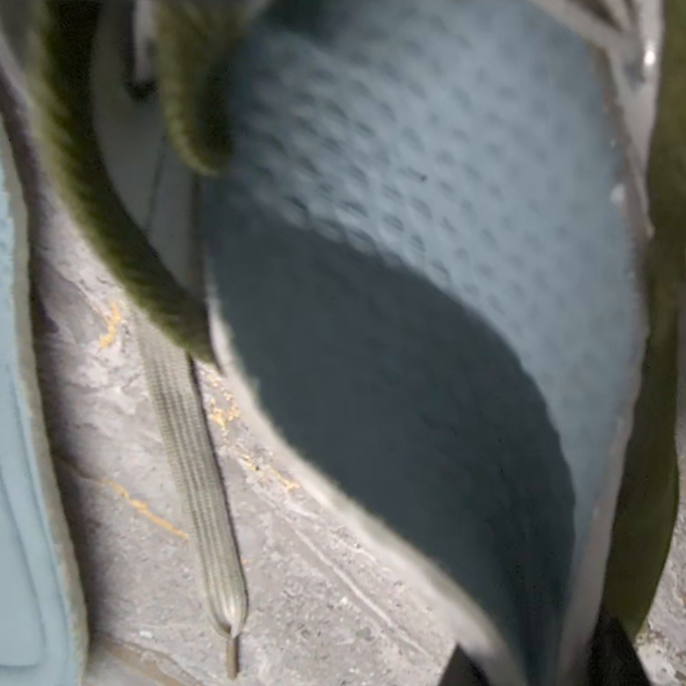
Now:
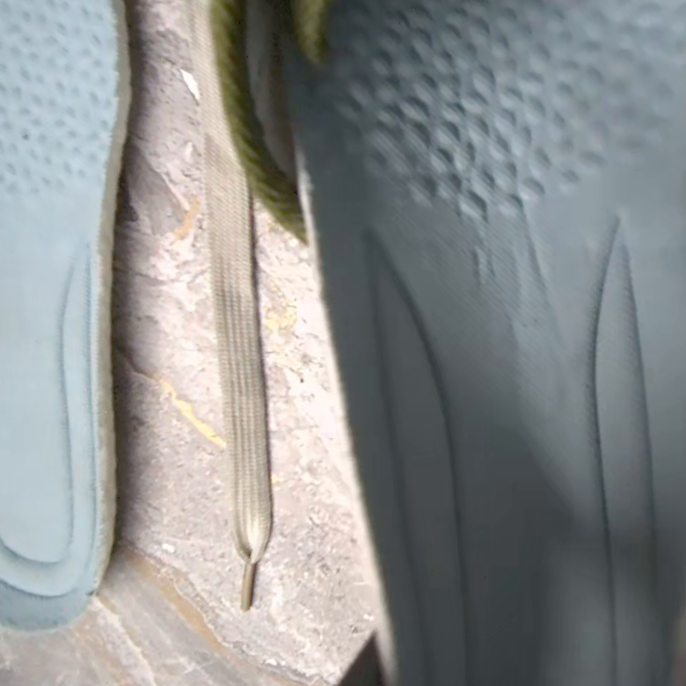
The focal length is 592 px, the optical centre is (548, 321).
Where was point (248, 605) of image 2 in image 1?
[235, 674]
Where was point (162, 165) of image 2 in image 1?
[74, 274]
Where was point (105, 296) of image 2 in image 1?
[36, 413]
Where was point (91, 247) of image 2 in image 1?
[12, 367]
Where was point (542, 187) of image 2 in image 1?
moved
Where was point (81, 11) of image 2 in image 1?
out of view
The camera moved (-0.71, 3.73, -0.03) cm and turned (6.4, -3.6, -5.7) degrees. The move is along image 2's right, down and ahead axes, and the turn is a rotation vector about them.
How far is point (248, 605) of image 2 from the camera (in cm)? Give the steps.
Match in image 1: (235, 674)
Lens distortion: small, but non-square pixels can throw off triangulation
Depth by eye ≈ 19.8 cm
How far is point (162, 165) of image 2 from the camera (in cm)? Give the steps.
Match in image 1: (74, 274)
Lens distortion: small, but non-square pixels can throw off triangulation
Depth by eye ≈ 17.4 cm
